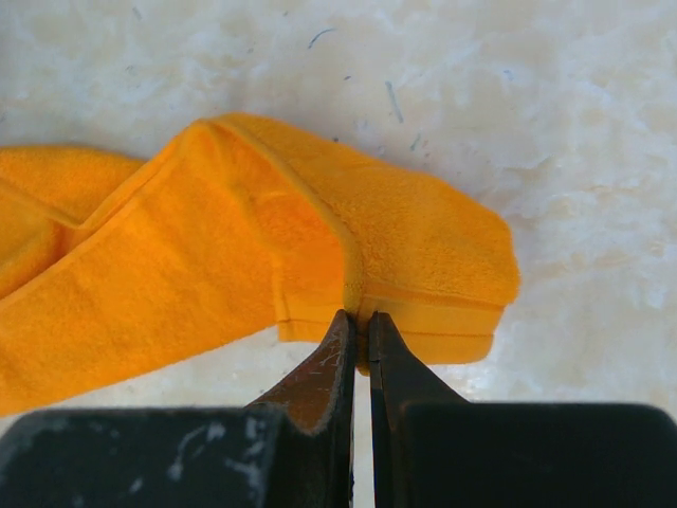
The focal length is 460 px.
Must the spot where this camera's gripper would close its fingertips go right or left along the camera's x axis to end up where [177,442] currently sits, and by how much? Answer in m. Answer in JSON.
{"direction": "left", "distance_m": 0.021}

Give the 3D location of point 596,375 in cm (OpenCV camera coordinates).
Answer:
(14.9, 7.0, 25.0)

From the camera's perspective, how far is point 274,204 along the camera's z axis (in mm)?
230

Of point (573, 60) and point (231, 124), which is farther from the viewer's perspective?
point (573, 60)

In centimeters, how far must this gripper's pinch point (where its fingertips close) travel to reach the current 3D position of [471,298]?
8.0

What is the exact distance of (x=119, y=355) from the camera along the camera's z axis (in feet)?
0.859

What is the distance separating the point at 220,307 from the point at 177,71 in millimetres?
135

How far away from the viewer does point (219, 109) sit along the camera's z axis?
0.264 metres

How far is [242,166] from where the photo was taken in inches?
8.95

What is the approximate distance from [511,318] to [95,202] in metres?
0.239

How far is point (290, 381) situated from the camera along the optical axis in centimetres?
9.0

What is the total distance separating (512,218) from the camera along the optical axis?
251 millimetres

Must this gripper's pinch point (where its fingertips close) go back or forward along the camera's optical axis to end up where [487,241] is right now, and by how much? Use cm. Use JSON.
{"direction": "forward", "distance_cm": 7.2}

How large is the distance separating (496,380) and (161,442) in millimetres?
253

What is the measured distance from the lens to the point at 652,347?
0.247m

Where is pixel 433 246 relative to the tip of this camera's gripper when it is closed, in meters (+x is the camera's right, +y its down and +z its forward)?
(0.033, -0.025, 0.056)

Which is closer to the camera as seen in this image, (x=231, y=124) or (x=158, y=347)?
(x=231, y=124)

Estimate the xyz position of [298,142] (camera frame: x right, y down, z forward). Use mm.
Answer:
(-19, -56, 231)

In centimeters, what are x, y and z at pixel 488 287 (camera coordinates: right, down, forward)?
(7.1, 1.6, 21.0)

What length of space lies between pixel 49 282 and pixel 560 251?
0.915 feet

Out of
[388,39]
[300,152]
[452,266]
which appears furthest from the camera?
[388,39]

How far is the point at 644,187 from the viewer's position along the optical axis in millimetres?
244

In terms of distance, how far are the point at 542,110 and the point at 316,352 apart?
0.212 meters

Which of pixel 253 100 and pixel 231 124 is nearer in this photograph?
pixel 231 124

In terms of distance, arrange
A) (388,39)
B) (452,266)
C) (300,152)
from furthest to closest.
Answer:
(388,39), (300,152), (452,266)

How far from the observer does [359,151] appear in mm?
236

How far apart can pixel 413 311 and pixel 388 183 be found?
0.062 metres
